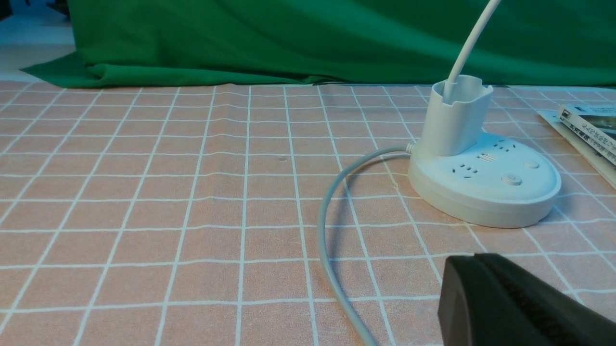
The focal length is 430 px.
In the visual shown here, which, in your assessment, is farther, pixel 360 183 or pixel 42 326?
pixel 360 183

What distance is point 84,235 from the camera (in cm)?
33.1

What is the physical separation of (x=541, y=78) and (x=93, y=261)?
2.026 feet

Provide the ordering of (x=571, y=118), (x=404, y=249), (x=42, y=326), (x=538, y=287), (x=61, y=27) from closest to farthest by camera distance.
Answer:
(x=538, y=287) < (x=42, y=326) < (x=404, y=249) < (x=571, y=118) < (x=61, y=27)

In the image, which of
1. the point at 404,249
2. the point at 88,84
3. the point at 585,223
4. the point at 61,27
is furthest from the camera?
the point at 61,27

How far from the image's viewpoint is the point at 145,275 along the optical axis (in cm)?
30.2

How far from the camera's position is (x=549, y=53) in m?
0.623

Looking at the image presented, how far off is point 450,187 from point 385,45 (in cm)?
29.0

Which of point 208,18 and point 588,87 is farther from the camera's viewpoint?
point 588,87

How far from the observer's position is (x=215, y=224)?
1.143 ft

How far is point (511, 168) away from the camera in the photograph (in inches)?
15.22

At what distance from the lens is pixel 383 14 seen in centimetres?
57.7

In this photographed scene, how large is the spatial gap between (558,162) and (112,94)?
0.521 m

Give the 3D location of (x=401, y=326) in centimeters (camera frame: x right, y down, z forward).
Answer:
(5.8, 9.4, 27.8)

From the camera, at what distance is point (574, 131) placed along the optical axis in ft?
1.554

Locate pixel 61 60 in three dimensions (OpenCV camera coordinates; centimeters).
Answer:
(-34.8, -16.6, 61.3)

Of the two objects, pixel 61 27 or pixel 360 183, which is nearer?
pixel 360 183

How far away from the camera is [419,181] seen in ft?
1.283

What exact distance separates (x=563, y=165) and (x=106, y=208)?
441mm

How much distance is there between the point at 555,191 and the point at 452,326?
1.029ft

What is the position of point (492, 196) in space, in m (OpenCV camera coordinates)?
(0.149, 0.015, 0.355)

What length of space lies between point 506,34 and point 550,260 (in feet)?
1.255

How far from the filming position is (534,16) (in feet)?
1.939
